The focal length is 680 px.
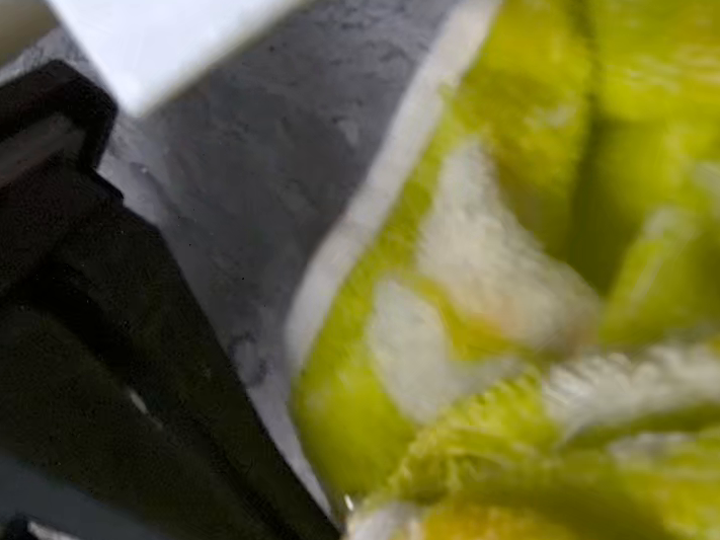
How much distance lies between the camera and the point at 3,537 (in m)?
0.104

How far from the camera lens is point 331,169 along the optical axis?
15.1cm

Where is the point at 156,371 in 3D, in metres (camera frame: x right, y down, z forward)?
(-0.032, 0.015, 0.108)

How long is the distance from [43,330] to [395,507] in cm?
5.4

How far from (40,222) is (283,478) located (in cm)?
5.5

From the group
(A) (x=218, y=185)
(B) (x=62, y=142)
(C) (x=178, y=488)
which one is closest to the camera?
(C) (x=178, y=488)

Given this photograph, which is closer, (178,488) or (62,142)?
(178,488)

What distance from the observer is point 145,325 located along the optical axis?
110 mm

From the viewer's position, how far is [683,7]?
9.7 centimetres

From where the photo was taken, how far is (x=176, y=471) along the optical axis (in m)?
0.101

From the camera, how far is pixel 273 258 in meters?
0.157

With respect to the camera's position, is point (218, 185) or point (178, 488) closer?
point (178, 488)

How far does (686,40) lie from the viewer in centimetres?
9.7

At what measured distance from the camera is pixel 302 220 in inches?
6.06

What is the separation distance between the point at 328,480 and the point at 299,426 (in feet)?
0.035

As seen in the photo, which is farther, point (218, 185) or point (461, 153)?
point (218, 185)

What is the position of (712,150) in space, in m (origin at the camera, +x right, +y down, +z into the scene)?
(0.049, -0.015, 0.095)

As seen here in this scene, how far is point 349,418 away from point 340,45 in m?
0.081

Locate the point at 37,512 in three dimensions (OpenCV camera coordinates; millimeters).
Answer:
(-44, 31, 92)

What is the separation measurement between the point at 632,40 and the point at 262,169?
89mm

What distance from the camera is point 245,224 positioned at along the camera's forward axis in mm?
165

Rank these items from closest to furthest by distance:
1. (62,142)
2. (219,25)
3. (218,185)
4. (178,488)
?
(219,25) < (178,488) < (62,142) < (218,185)

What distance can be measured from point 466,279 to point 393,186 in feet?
0.073
